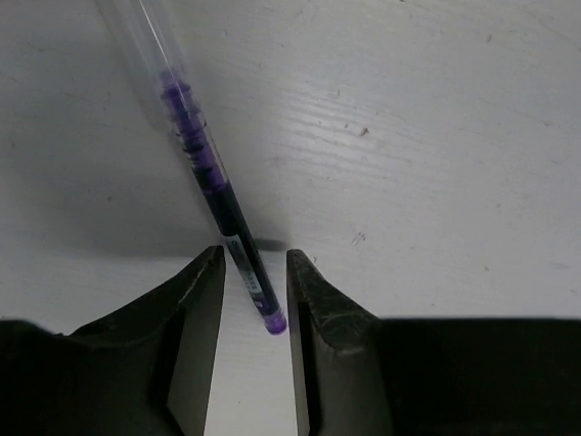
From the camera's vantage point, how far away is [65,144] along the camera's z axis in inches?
4.67

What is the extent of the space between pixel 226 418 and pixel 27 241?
142 mm

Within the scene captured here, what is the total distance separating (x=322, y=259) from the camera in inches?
6.42

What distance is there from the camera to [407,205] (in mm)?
155

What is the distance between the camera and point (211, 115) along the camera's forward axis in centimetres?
12.2

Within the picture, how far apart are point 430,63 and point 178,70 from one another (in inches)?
3.00

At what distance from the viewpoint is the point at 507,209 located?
0.165 metres

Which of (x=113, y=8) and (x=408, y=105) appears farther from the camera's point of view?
(x=408, y=105)

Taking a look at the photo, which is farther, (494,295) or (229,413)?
(229,413)

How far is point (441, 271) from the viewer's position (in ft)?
0.586

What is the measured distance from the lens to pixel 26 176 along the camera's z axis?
4.80 inches

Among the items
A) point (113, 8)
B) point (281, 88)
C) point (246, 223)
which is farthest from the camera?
point (246, 223)

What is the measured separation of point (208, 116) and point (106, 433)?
0.302 feet

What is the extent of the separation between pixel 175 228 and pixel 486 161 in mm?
116

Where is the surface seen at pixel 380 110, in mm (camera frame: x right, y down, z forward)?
(29, -35, 130)

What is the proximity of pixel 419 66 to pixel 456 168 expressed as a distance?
0.141 feet

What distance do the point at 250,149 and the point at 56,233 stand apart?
7.4 centimetres

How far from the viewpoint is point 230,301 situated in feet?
0.551

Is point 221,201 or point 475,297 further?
point 475,297

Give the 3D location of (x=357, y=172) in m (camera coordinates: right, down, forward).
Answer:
(0.023, -0.016, 0.143)

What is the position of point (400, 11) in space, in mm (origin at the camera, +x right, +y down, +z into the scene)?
(31, -59, 114)

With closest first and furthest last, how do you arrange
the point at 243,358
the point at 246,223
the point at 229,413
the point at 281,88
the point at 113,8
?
the point at 113,8 → the point at 281,88 → the point at 246,223 → the point at 243,358 → the point at 229,413

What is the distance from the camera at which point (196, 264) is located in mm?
121
